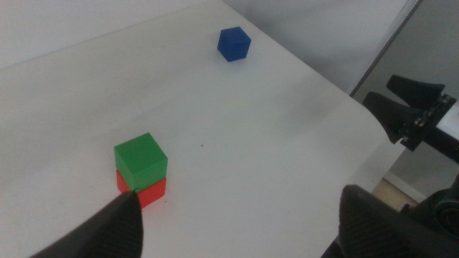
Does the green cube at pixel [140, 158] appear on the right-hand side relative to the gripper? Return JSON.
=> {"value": false}
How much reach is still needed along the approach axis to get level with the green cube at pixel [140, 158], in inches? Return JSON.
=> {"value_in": 10.6}
